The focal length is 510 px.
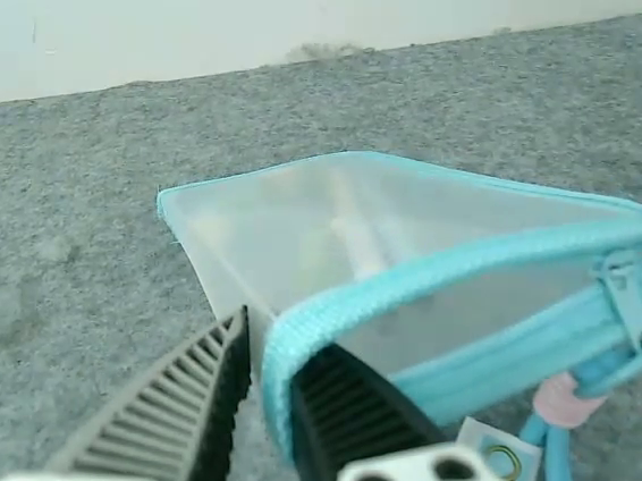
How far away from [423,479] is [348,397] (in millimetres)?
26

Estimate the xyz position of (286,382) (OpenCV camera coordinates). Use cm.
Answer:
(-0.7, 2.9, 10.3)

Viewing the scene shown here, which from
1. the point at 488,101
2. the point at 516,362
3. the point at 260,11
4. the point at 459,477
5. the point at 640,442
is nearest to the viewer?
the point at 459,477

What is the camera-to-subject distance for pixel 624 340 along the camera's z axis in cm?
12.3

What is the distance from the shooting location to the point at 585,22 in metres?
0.433

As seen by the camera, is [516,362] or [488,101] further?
[488,101]

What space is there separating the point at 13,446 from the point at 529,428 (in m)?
0.203

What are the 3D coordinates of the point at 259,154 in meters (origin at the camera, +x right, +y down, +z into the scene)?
(-0.041, -0.057, 0.340)

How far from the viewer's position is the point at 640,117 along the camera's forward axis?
33.3 centimetres

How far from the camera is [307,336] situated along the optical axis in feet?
0.333

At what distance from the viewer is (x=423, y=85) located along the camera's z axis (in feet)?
1.261

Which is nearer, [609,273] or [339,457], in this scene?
[339,457]

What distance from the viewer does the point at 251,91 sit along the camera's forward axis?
402 millimetres

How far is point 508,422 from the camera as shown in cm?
19.9

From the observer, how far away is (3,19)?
0.377m

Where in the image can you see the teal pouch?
(399,228)

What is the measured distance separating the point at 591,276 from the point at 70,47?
0.411m

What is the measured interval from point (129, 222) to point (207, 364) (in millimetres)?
219
